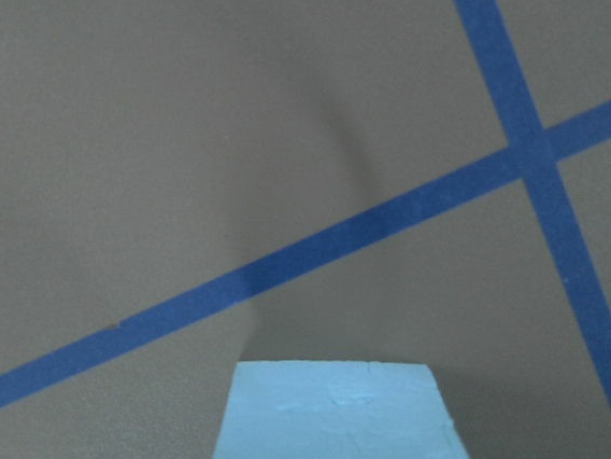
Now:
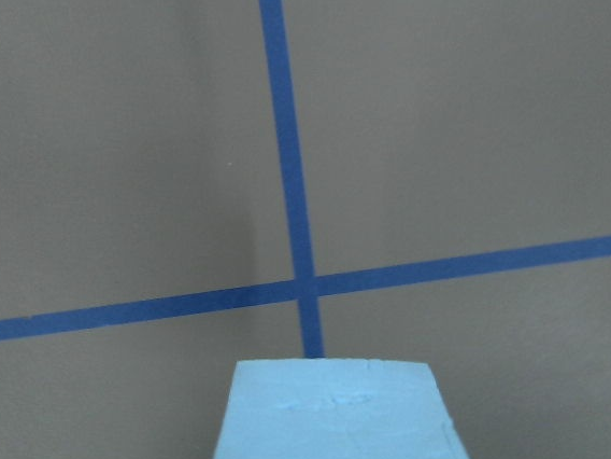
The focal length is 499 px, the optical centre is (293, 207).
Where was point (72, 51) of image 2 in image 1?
out of view
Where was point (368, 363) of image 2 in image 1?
moved
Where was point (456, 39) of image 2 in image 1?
out of view
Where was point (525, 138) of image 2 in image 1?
out of view
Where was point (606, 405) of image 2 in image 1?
out of view
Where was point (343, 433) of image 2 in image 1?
moved
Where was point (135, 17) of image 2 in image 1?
out of view
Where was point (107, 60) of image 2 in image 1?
out of view
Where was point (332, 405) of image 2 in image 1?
moved
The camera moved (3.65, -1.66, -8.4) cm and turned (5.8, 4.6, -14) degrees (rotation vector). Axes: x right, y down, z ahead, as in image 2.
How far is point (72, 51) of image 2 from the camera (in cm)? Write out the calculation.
Match in image 1: out of view, so can't triangulate
Estimated depth ≈ 21.6 cm
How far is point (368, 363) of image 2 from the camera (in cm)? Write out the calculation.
Match in image 1: it moved, so can't triangulate
Estimated depth ≈ 14.1 cm
